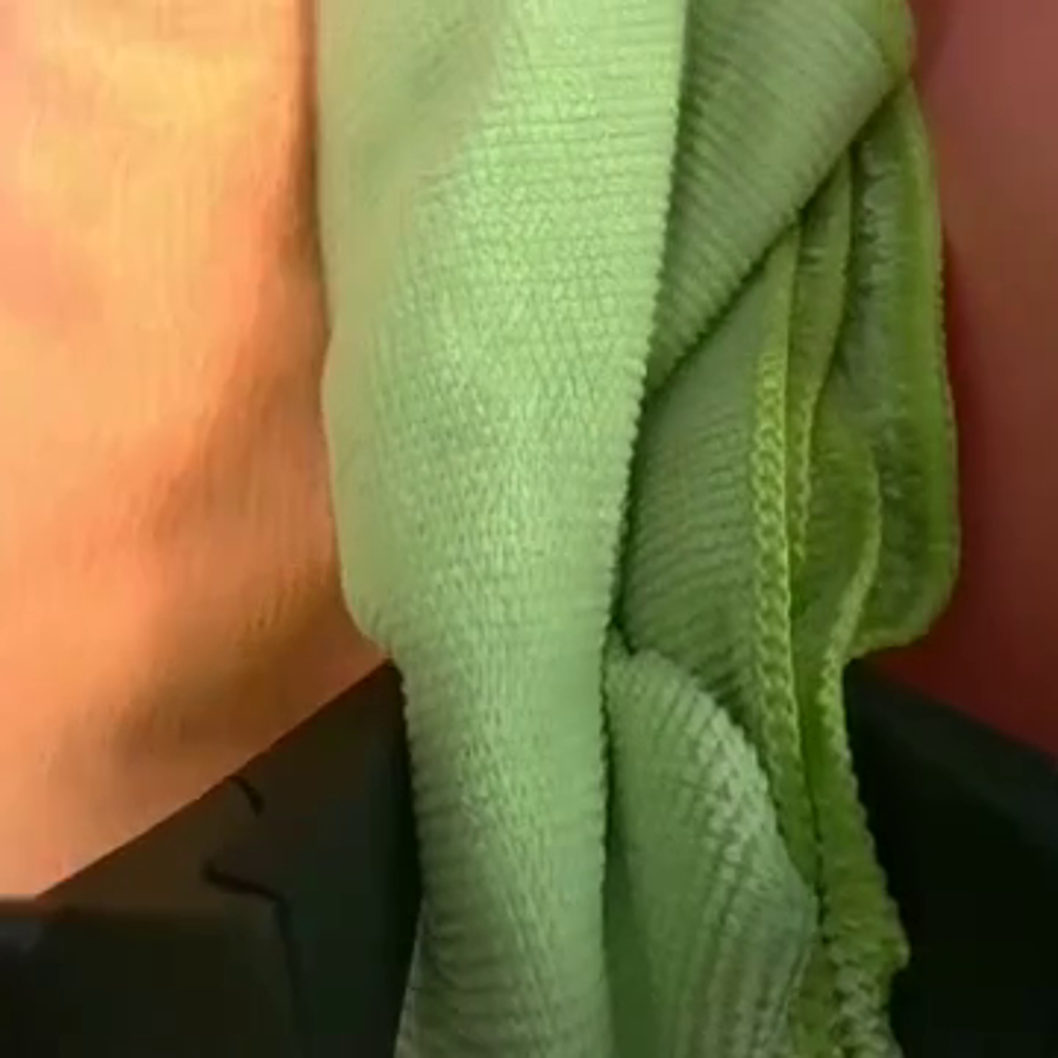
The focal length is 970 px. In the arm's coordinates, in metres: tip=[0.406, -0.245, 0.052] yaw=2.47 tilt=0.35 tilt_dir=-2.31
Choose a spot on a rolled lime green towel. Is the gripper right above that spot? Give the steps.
Rolled lime green towel: at (612, 442)
Spot straight below the gripper: (639, 690)
Gap right in the image ≈ -0.005 m
Gap up in the image ≈ 0.027 m
Image right, in the arm's axes = (cos(yaw), sin(yaw)) = (cos(2.47), sin(2.47)) = (-0.783, 0.622)
Image up, in the arm's axes = (-sin(yaw), cos(yaw)) = (-0.622, -0.783)
Move = gap right × image right + gap up × image up = -0.005 × (-0.783, 0.622) + 0.027 × (-0.622, -0.783) = (-0.013, -0.024) m
Target = tip + move = (0.406, -0.245) + (-0.013, -0.024) = (0.393, -0.269) m
Distance to move = √((-0.013)² + (-0.024)²) = 0.027 m
Lined up (within 0.02 m)? 0.027 ≥ 0.02, so no
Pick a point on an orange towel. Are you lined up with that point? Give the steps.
Orange towel: at (83, 442)
Spot straight below the gripper: (639, 690)
Gap right in the image ≈ -0.064 m
Gap up in the image ≈ 0.028 m
Image right, in the arm's axes = (cos(yaw), sin(yaw)) = (cos(2.47), sin(2.47)) = (-0.783, 0.622)
Image up, in the arm's axes = (-sin(yaw), cos(yaw)) = (-0.622, -0.783)
Move = gap right × image right + gap up × image up = -0.064 × (-0.783, 0.622) + 0.028 × (-0.622, -0.783) = (0.033, -0.062) m
Target = tip + move = (0.406, -0.245) + (0.033, -0.062) = (0.439, -0.307) m
Distance to move = √(0.033² + (-0.062)²) = 0.070 m
Lined up (within 0.02 m)? 0.070 ≥ 0.02, so no
